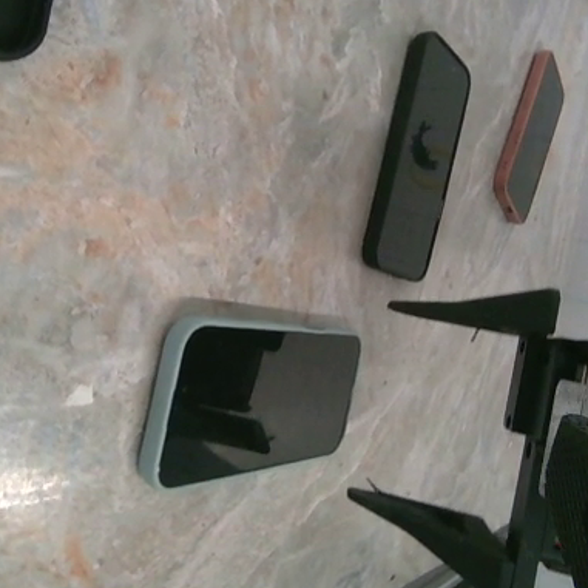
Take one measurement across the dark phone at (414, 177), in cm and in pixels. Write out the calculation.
Real span ≈ 14.9 cm
Endpoints: (392, 274), (445, 42)
Span in the image = √((445 − 392)² + (274 − 42)²) = 238 px
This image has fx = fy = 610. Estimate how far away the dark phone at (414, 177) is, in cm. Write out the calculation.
Distance = focal length × real span / span in the image = 610 × 14.9 / 238 = 38.2 cm
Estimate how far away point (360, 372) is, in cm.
37.6
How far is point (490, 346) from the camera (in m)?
0.55
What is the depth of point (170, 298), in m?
0.25
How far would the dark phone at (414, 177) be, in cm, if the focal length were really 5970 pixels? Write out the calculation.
Distance = focal length × real span / span in the image = 5970 × 14.9 / 238 = 373.8 cm
